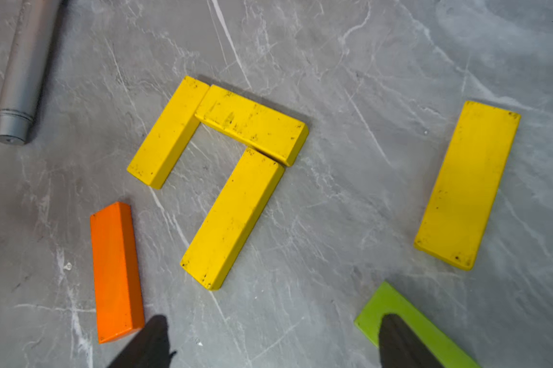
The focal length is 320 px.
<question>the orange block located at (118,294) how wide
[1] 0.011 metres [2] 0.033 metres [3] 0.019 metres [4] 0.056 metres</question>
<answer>[2] 0.033 metres</answer>
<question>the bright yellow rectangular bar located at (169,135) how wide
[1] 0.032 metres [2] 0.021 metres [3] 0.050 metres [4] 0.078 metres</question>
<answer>[1] 0.032 metres</answer>
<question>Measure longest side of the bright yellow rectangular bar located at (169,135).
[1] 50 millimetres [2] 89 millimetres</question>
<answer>[2] 89 millimetres</answer>
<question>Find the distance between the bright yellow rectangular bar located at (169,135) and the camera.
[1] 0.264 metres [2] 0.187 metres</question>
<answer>[1] 0.264 metres</answer>
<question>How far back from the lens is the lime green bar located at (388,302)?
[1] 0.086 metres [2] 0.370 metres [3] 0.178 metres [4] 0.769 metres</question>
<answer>[3] 0.178 metres</answer>
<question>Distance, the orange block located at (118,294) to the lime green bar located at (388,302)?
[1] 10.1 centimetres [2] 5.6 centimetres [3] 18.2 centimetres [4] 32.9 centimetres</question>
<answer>[3] 18.2 centimetres</answer>
